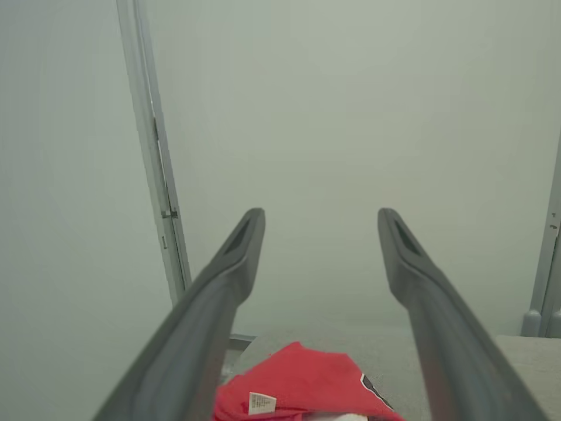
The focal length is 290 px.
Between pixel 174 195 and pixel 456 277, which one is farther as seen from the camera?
pixel 174 195

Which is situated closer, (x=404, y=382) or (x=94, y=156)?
(x=404, y=382)

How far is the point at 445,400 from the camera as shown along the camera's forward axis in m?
0.05

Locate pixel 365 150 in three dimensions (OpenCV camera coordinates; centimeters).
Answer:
(20.7, -14.6, 67.3)

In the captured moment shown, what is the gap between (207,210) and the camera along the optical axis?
2.822 ft

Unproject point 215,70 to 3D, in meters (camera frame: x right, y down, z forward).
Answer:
(-0.167, -0.361, 0.739)

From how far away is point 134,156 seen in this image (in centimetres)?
66.9

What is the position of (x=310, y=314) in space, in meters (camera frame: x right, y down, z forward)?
(0.088, 0.307, 0.844)

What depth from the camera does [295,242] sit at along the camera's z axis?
797 mm

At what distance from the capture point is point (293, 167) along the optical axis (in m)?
0.74

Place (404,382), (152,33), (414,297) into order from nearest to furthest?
(414,297) → (404,382) → (152,33)

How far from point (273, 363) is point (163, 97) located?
2.462 feet

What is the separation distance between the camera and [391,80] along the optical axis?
61.6 cm

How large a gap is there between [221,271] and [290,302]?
0.82 metres

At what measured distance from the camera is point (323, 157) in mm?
710

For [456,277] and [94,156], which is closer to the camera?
[94,156]

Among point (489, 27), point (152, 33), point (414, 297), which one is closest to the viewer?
point (414, 297)

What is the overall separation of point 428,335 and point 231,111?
765mm

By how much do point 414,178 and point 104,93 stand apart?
699 millimetres

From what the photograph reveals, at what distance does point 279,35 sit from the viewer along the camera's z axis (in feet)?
2.20

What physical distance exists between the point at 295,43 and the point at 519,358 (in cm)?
75.7

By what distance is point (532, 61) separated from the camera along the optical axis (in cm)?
51.9

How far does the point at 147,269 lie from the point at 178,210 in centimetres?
23.0
